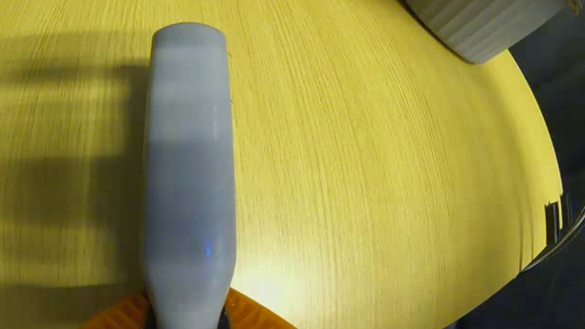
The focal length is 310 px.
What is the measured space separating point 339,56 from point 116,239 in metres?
0.210

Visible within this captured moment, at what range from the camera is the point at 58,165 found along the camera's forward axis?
12.1 cm

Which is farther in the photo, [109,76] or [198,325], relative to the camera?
[109,76]

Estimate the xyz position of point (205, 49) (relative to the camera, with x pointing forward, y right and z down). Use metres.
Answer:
(0.121, -0.035, -0.058)

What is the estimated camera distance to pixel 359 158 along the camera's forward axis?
0.205 metres

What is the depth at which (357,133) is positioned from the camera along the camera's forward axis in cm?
21.0

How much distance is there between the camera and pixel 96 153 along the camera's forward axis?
0.432 feet

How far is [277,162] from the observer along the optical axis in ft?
0.580

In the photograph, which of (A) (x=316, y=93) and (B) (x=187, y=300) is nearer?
(B) (x=187, y=300)

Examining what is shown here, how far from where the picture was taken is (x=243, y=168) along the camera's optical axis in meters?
0.166

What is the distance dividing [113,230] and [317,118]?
14.4 centimetres

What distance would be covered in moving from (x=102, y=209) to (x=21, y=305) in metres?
0.077

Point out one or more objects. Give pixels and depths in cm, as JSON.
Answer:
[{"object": "broom", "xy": [189, 171], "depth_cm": 10.4}]

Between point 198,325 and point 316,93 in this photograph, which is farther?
point 316,93

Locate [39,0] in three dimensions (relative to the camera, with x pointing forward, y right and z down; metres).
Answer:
(0.131, -0.166, -0.138)

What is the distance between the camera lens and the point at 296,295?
0.530 feet

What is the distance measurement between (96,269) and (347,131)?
0.178 m

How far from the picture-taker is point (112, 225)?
12.7cm
